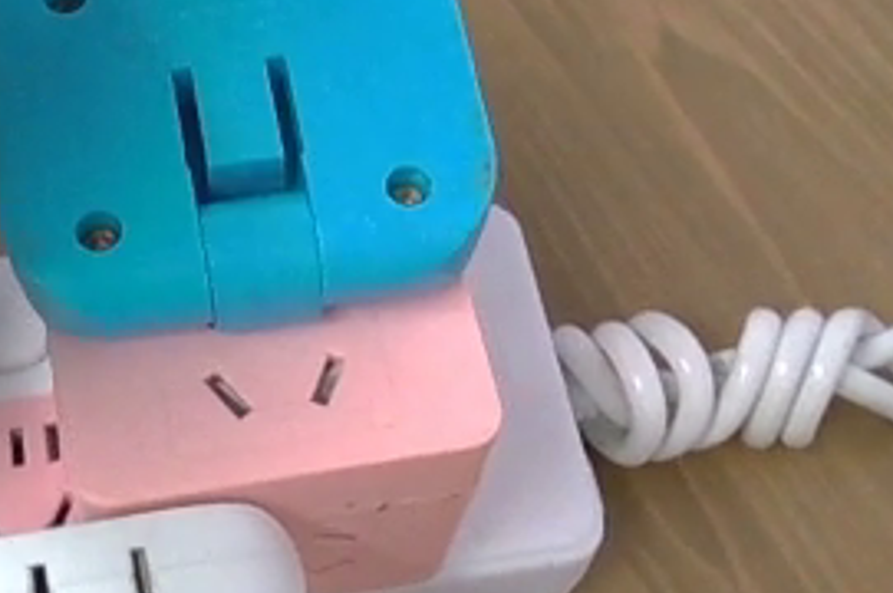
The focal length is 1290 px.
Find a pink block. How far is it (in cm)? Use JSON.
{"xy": [350, 423], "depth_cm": 17.3}
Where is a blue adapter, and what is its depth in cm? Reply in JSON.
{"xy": [238, 136], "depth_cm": 16.8}
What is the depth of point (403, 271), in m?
0.170
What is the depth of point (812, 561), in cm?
26.3
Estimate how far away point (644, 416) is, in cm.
25.3
